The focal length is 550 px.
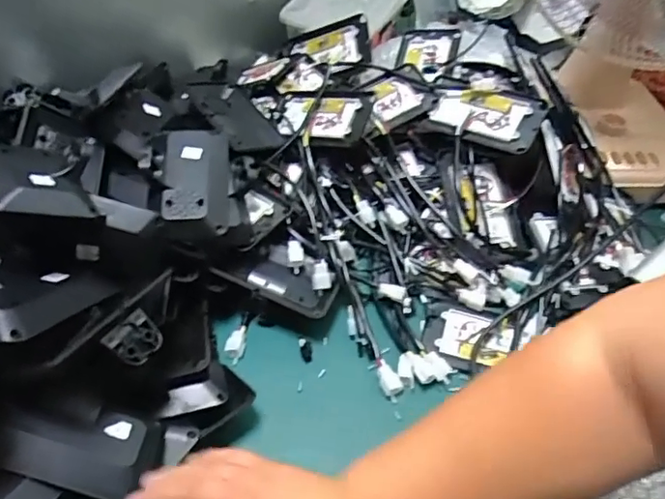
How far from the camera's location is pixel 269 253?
26.60 inches

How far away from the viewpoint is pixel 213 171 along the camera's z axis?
63.8 centimetres

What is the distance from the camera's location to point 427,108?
2.458 feet

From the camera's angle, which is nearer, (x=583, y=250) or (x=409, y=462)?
(x=409, y=462)

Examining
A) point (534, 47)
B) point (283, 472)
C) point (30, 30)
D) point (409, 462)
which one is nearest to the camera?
point (409, 462)

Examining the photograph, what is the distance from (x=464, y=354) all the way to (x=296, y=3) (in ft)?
2.046

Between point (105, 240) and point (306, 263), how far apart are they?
240mm

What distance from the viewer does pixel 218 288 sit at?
62.2cm

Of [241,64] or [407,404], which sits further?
[241,64]

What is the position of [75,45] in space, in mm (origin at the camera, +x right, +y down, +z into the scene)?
(-378, -300, 810)

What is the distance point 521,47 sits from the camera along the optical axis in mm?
939

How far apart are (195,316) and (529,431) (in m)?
0.376

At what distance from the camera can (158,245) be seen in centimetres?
55.0

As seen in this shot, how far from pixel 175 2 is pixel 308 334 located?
23.17 inches

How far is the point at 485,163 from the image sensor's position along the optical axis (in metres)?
0.736

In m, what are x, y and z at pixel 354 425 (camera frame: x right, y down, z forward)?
(0.023, 0.183, 0.578)

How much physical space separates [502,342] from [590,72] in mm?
494

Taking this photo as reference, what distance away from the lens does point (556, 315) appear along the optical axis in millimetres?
663

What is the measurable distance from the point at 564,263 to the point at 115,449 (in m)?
0.530

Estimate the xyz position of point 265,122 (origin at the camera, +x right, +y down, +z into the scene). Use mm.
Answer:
(-93, -177, 768)

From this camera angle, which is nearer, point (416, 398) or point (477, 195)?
point (416, 398)

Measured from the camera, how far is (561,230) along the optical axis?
2.339 ft

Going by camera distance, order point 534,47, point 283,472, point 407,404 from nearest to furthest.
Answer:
1. point 283,472
2. point 407,404
3. point 534,47
